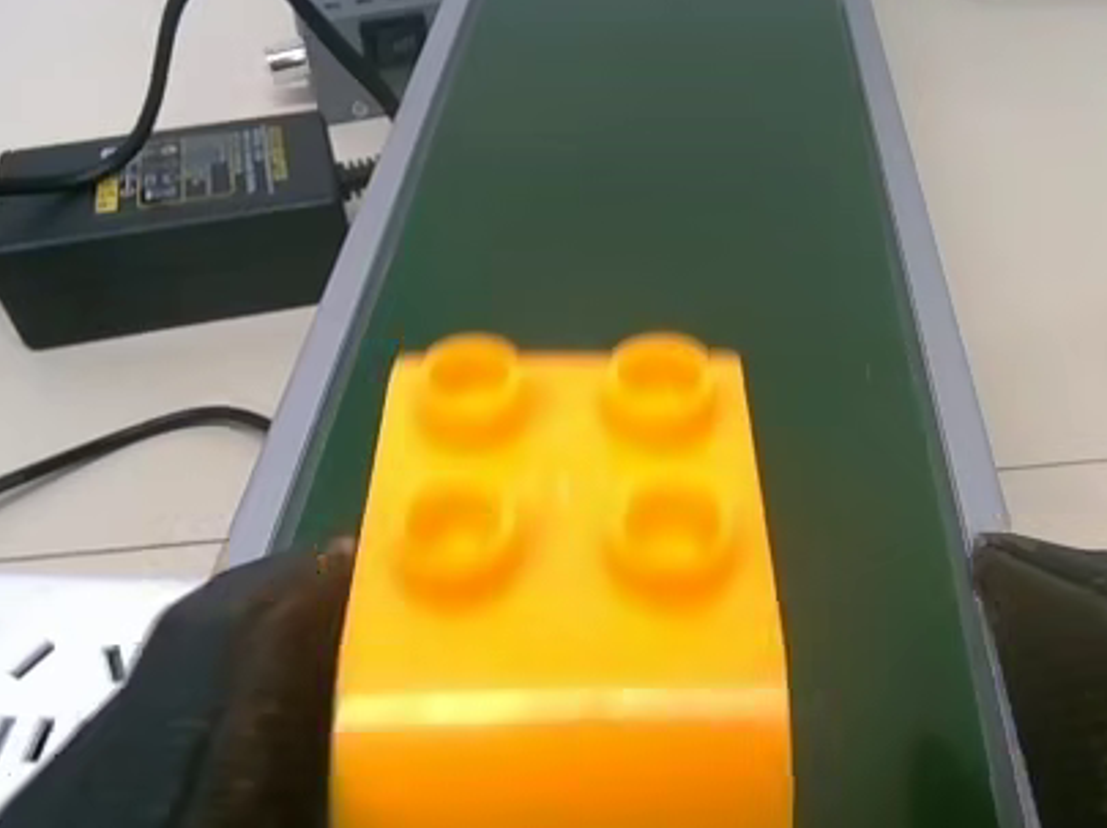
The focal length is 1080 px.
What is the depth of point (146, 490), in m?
0.244
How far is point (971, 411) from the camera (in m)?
0.142
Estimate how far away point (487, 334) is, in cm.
15.5
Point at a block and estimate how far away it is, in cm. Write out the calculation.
Location: (564, 662)
Edge pixels: (337, 696), (788, 696)
Span in the image = 788 − 337 = 451 px
Physical span ≈ 3.2 cm
Distance from the camera = focal length × physical span / span in the image = 1080 × 3.2 / 451 = 7.7 cm
